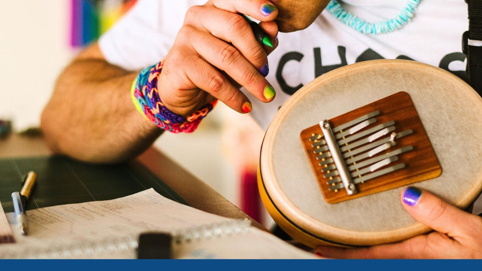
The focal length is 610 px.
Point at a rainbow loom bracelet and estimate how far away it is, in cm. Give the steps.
Pixel: (158, 108)
Endpoints: (133, 81), (196, 128)
Size in pixels = √((196 − 133)² + (128 − 81)²) = 79 px
True size ≈ 7.3 cm
Depth = focal length × true size / size in pixels = 610 × 7.3 / 79 = 56.4 cm
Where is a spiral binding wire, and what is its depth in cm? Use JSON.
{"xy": [131, 242], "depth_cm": 45.7}
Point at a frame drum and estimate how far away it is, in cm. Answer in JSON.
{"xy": [380, 208], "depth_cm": 45.5}
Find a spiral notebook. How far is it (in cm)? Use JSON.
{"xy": [109, 231], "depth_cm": 47.2}
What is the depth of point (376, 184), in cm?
45.8
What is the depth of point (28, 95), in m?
0.58
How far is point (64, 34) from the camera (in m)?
0.58
